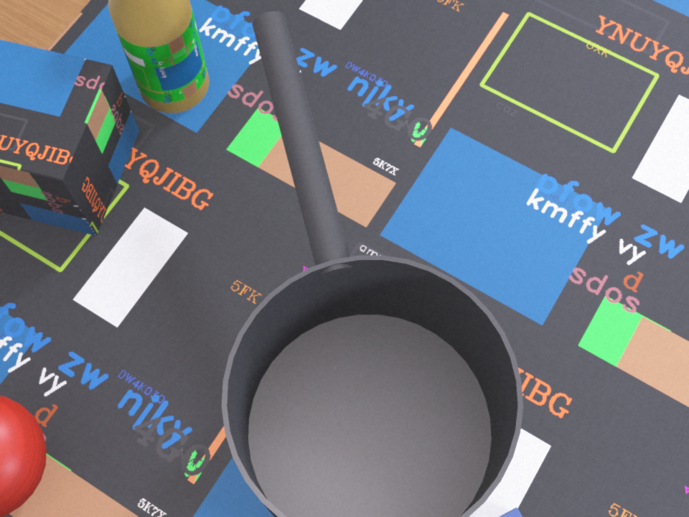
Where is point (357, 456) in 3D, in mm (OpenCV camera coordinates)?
(9, 128, 604)

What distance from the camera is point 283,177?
27.07 inches

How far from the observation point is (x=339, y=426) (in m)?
0.61

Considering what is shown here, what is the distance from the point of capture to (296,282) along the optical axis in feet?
1.83

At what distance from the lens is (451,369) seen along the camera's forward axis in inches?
24.63

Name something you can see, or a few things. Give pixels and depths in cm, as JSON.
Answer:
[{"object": "pot", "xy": [363, 363], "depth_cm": 62.8}]

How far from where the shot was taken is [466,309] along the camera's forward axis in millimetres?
566

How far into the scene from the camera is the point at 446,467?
600 millimetres

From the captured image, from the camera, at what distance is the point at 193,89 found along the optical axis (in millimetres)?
694

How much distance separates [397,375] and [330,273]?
10.0 cm

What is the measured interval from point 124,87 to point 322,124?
157mm

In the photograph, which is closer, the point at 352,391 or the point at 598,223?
the point at 352,391

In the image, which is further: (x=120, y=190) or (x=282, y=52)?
(x=120, y=190)

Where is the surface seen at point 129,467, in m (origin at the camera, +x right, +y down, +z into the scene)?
(-0.140, 0.136, 0.606)

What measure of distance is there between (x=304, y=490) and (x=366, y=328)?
0.12 m

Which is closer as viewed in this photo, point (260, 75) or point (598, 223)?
point (598, 223)

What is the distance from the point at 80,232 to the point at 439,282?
10.75 inches

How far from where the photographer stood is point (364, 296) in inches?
24.09
